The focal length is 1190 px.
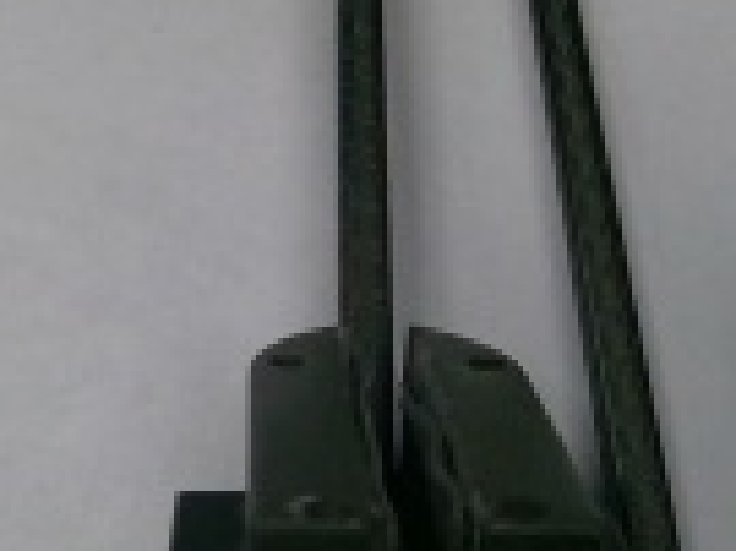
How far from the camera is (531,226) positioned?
127mm

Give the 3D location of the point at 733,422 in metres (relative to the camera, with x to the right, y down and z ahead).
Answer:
(0.035, 0.015, 0.119)

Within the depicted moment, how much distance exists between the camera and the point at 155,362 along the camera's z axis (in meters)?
0.12

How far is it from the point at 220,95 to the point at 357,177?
0.02 metres

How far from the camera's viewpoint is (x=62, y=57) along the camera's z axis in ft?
0.44

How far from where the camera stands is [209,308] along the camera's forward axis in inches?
4.85

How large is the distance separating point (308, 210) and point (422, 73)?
21 mm

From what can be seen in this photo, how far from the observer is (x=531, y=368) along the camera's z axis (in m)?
0.12

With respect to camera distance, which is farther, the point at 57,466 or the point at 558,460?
the point at 57,466

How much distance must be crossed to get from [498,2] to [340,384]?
2.52 inches

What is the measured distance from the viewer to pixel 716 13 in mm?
137

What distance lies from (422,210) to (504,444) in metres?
0.05

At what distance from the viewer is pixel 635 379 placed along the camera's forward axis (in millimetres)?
120

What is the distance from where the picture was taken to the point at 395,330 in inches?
4.51

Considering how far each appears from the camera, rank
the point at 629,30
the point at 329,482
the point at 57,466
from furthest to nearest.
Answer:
the point at 629,30 > the point at 57,466 > the point at 329,482

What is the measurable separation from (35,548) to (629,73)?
0.08 metres

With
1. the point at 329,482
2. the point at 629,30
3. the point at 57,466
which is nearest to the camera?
the point at 329,482

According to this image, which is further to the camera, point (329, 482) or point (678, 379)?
point (678, 379)

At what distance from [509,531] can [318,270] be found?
0.06 metres

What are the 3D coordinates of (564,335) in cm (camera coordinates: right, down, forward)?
(2.0, 0.6, 12.3)

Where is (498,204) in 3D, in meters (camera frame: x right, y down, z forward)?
(0.014, -0.007, 0.128)

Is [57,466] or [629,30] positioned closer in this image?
[57,466]

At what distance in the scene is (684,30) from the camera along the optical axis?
0.14 meters
